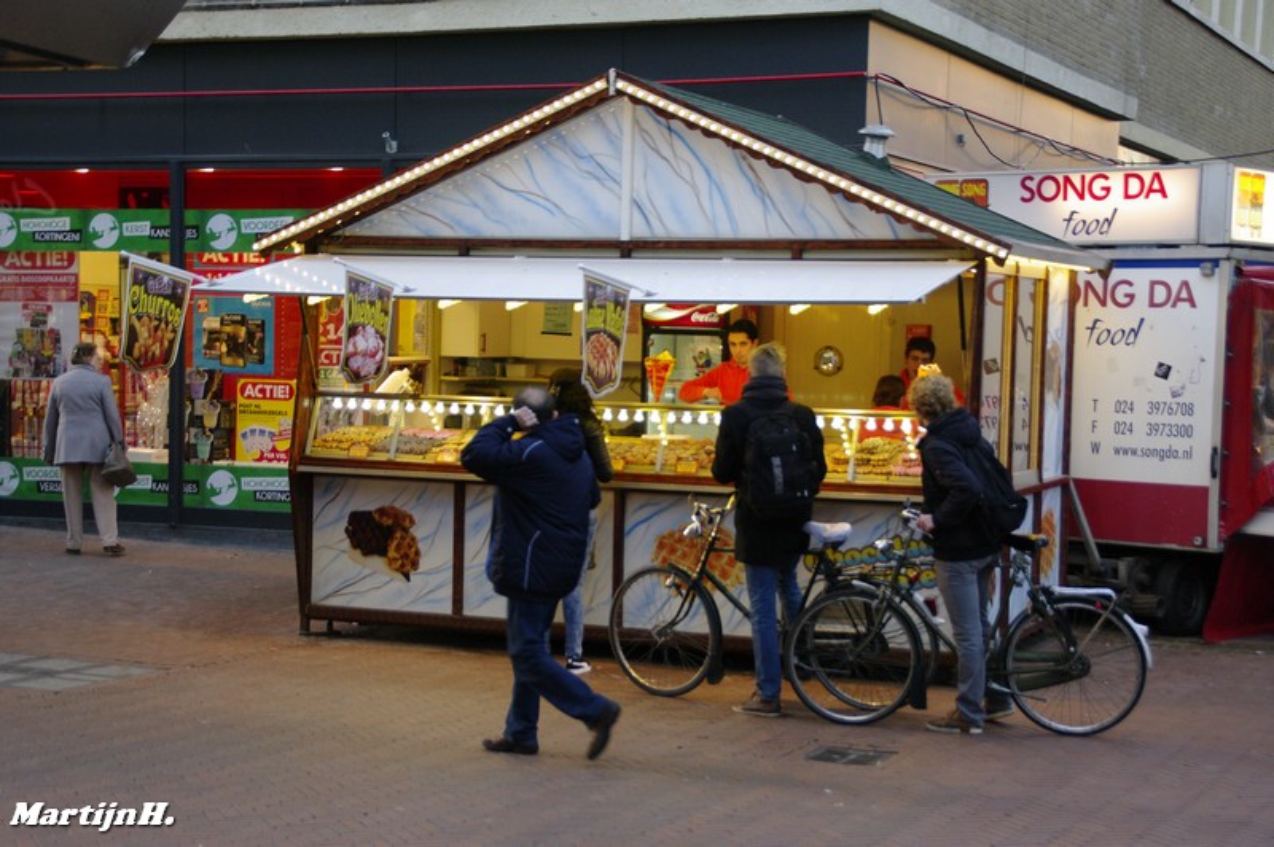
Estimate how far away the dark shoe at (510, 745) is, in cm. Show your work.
Edges: (482, 743), (539, 749)
Actual span parallel to the image plane ≈ 27.2 cm
Span in pixels = sqrt((539 - 482)^2 + (749 - 743)^2) = 57 px
Focal length ≈ 2120 px
Depth = focal length * actual span / span in pixels = 2120 * 27.2 / 57 = 1011.6 cm
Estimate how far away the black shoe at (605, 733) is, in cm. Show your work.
Edges: (613, 701), (589, 760)
Actual span parallel to the image plane ≈ 29.7 cm
Span in pixels = sqrt((613 - 589)^2 + (760 - 701)^2) = 64 px
Depth = focal length * actual span / span in pixels = 2120 * 29.7 / 64 = 983.8 cm
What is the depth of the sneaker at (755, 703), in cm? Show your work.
Edges: (734, 705), (782, 716)
Actual span parallel to the image plane ≈ 25.6 cm
Span in pixels = sqrt((782 - 734)^2 + (716 - 705)^2) = 49 px
Depth = focal length * actual span / span in pixels = 2120 * 25.6 / 49 = 1107.6 cm
